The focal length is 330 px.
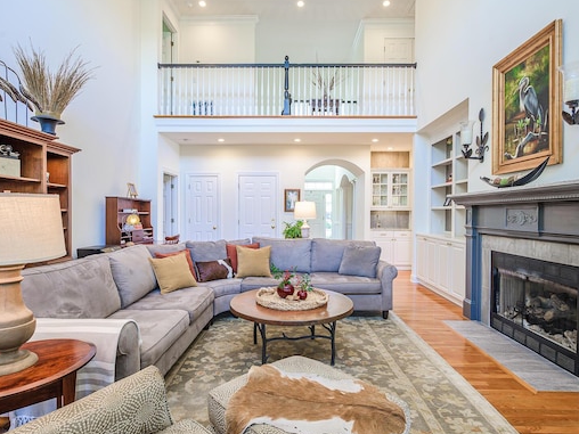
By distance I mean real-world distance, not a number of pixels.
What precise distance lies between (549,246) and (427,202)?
2.90 meters

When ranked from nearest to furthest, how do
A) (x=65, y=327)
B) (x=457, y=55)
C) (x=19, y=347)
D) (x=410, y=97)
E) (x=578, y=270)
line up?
(x=19, y=347)
(x=65, y=327)
(x=578, y=270)
(x=457, y=55)
(x=410, y=97)

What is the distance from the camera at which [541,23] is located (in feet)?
9.32

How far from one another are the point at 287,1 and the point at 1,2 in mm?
4930

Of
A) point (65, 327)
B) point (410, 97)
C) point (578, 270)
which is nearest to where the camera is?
point (65, 327)

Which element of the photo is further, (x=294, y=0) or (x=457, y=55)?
(x=294, y=0)

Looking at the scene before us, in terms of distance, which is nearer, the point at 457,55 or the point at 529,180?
the point at 529,180

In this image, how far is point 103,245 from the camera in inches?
175

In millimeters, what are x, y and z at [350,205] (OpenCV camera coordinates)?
(1668, -313, 9045)

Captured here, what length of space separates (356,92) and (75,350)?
734cm

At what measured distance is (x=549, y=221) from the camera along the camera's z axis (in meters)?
2.65

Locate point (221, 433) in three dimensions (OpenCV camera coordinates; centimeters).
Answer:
(-28, 88, 134)

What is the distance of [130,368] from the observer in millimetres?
1763

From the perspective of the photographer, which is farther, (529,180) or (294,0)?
(294,0)

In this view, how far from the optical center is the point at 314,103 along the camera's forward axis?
6.52 m

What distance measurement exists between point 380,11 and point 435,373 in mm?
6852

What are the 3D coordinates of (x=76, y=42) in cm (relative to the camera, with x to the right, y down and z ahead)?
(-254, -208, 394)

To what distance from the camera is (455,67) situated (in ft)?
14.1

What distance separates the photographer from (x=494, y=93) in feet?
11.4

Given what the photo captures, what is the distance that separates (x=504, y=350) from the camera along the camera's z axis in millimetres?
2913

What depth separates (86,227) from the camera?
4120 millimetres

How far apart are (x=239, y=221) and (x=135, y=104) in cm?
295

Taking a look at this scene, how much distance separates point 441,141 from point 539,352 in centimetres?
366
